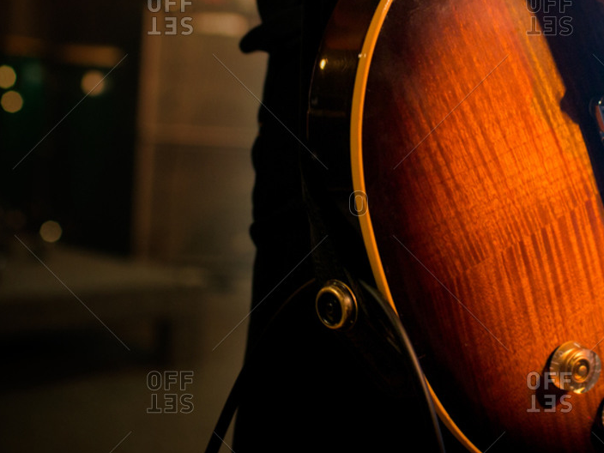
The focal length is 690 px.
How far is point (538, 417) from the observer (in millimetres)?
456

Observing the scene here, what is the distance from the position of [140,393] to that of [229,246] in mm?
836

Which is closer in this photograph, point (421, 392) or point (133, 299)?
point (421, 392)

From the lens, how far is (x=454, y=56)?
16.2 inches

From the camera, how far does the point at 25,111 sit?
306 cm

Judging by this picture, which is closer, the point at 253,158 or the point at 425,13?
the point at 425,13

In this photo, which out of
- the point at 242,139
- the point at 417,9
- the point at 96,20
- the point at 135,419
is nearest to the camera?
the point at 417,9

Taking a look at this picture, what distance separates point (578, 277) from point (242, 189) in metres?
2.47

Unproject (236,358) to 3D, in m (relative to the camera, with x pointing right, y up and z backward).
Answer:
(-0.19, -0.39, -2.26)

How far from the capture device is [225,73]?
282 cm

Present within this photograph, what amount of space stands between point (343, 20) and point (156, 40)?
2828mm

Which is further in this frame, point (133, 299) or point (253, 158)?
point (133, 299)

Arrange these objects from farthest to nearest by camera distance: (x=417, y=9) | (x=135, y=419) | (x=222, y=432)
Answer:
(x=135, y=419) > (x=222, y=432) > (x=417, y=9)

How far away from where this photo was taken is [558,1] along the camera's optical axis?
0.45m

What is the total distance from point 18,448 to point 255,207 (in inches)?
49.7

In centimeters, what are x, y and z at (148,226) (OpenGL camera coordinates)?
(-63, 2, -307)

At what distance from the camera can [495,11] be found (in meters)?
0.43

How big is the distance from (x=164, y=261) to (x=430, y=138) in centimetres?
271

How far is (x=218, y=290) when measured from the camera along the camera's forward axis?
2.59 m

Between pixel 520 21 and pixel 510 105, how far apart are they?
6 centimetres

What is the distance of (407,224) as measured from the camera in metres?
0.40

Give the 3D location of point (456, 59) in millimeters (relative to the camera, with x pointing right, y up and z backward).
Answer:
(96, 103, -413)

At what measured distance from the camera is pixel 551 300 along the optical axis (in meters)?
0.45
